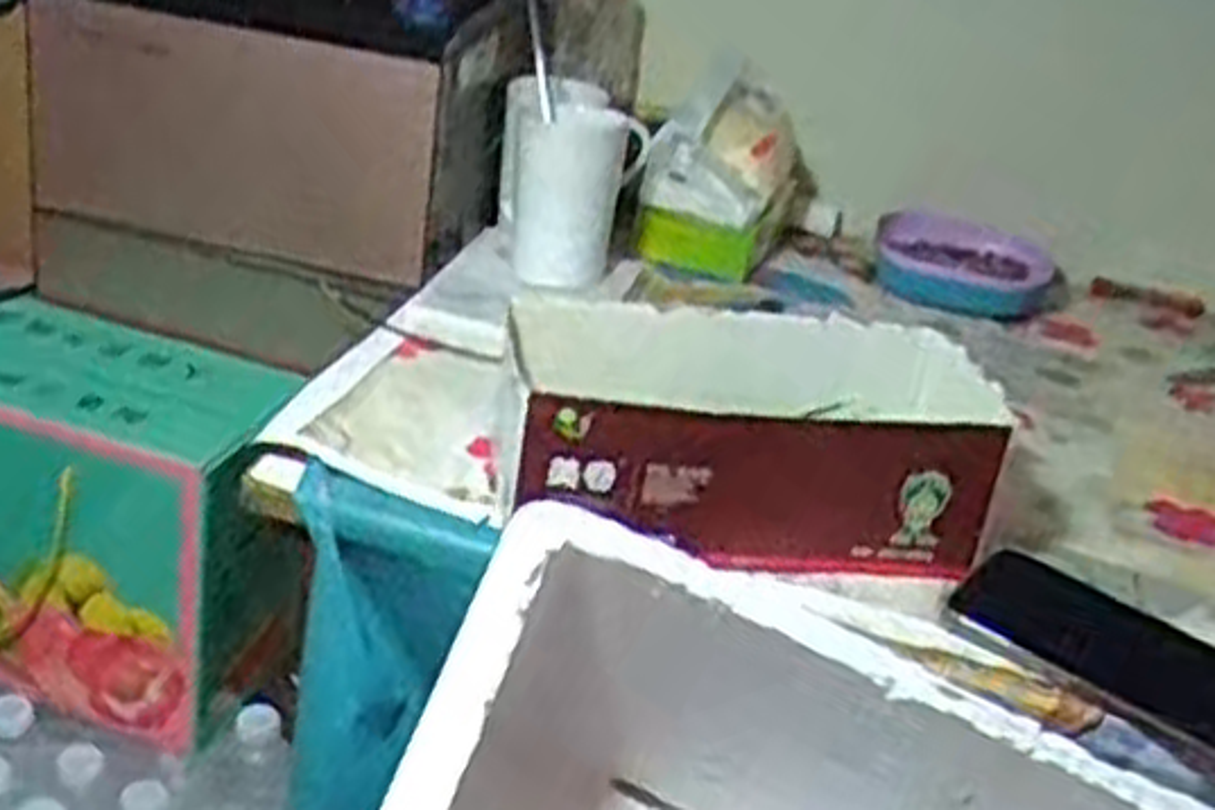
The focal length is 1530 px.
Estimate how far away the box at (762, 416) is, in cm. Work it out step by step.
Endpoints: (522, 419), (1006, 457)
Physical size ≈ 26.8 cm
Size in the image = sqrt((1006 - 522)^2 + (457 - 419)^2) = 485 px
Distance = focal length * physical size / size in the image = 1530 * 26.8 / 485 = 84.5 cm
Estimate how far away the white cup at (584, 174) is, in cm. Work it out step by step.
Endpoints: (572, 95), (572, 290)
Physical size ≈ 13.6 cm
Size in the image = 290 - 95 = 195 px
Distance = focal length * physical size / size in the image = 1530 * 13.6 / 195 = 106.7 cm
